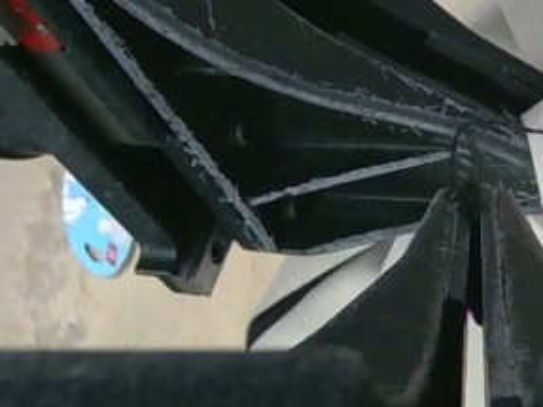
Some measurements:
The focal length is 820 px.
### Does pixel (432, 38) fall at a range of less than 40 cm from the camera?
Yes.

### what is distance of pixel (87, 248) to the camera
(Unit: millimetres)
545 mm.

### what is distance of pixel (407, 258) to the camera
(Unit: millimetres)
108 mm.

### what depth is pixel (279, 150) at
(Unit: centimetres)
19.1 cm.

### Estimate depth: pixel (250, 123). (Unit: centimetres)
18.6 cm.

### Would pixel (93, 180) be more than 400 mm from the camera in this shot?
No.

